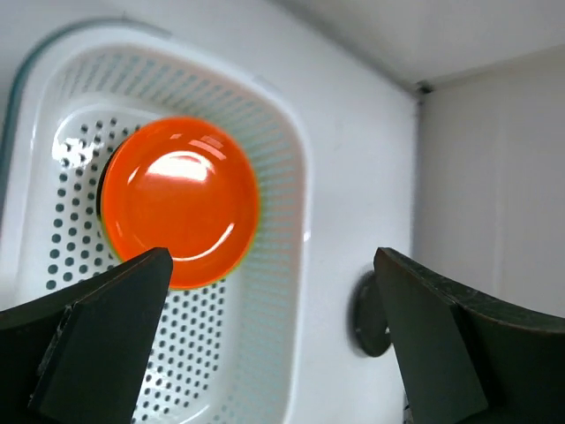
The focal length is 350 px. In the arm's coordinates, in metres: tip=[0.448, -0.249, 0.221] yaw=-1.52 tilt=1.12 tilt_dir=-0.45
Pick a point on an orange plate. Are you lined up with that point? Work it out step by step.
Orange plate: at (181, 190)
Going straight down, the gripper lands at: (125, 241)
Gap right in the picture ≈ 0.049 m
Gap up in the picture ≈ 0.043 m
Picture right, in the arm's axes = (cos(yaw), sin(yaw)) = (cos(-1.52), sin(-1.52)) = (0.051, -0.999)
Picture up, in the arm's axes = (-sin(yaw), cos(yaw)) = (0.999, 0.051)
Move = gap right * picture right + gap up * picture up = 0.049 * (0.051, -0.999) + 0.043 * (0.999, 0.051) = (0.045, -0.047) m
Goal = tip + move = (0.448, -0.249) + (0.045, -0.047) = (0.493, -0.296) m
Distance to move = sqrt(0.045^2 + (-0.047)^2) = 0.065 m
Lined up (within 0.02 m)? 0.065 >= 0.02, so no
